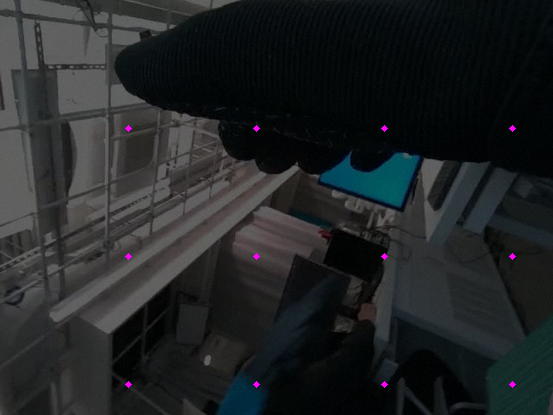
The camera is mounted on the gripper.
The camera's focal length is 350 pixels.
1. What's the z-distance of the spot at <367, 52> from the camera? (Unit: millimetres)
58 millimeters
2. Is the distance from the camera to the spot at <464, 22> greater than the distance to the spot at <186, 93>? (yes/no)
No
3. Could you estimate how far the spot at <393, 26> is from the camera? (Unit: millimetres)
56 millimeters
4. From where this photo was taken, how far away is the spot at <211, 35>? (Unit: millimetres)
68 millimeters
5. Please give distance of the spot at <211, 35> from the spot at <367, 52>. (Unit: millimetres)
31 millimeters
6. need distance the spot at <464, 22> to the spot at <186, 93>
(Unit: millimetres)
53 millimeters
